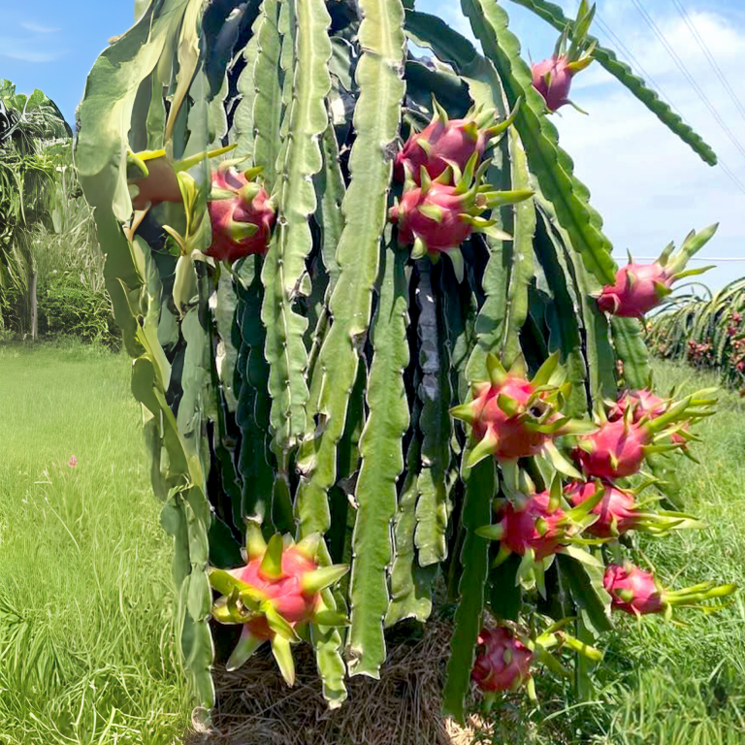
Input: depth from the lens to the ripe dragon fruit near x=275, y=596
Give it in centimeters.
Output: Its depth is about 91.5 cm.
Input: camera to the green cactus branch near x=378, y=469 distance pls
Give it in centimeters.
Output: About 103.0 cm from the camera.
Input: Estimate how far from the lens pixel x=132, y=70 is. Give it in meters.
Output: About 0.966 m.
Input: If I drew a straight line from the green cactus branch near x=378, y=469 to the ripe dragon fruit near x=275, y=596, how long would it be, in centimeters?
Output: Straight line: 17.8 cm.
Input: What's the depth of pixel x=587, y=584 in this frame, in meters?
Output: Approximately 1.199 m.
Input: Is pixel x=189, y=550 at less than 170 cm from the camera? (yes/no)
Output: yes
